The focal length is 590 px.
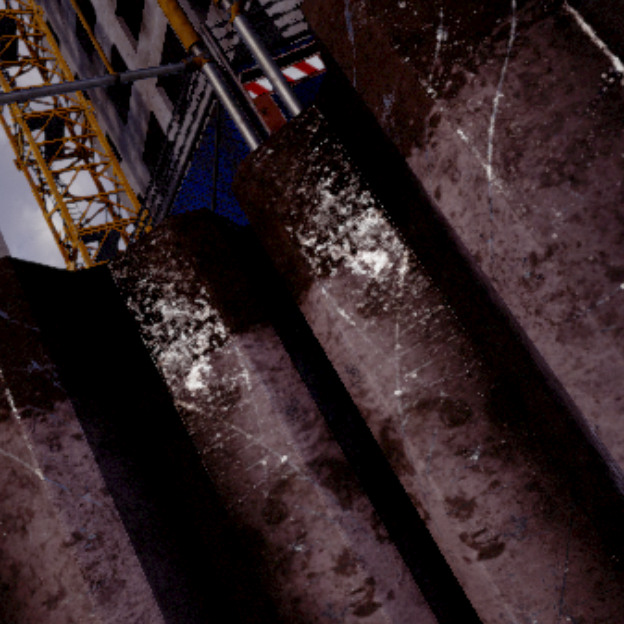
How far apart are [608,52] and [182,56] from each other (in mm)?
24987

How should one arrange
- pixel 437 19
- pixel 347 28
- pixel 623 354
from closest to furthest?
pixel 623 354 → pixel 437 19 → pixel 347 28

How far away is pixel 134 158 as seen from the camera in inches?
1068

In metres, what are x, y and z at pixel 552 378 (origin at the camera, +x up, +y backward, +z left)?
(-0.11, -0.96, -0.37)

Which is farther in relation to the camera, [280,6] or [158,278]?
[280,6]

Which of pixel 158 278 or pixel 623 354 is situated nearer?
pixel 623 354

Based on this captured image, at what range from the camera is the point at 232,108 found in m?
2.14

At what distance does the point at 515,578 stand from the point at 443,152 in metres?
0.79

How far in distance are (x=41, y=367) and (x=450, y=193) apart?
0.85m

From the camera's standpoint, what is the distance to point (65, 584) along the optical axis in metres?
1.02

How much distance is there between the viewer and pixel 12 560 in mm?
1056

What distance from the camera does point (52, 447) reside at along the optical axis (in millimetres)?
1098

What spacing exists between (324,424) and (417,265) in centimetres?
41

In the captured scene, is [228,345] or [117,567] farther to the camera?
[228,345]

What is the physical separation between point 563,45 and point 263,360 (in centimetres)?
83

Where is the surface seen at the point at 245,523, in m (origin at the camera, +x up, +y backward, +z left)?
(-0.48, -1.30, 0.15)

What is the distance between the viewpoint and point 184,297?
4.67ft

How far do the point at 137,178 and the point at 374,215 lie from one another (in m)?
28.2

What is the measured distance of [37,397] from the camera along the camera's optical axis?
1.13m

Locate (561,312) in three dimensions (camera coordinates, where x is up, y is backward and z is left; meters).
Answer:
(0.00, -0.87, -0.34)

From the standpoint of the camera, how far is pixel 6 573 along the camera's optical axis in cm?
106

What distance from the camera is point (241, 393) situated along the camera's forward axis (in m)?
1.35

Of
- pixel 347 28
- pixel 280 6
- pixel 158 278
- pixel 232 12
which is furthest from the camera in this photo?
pixel 280 6
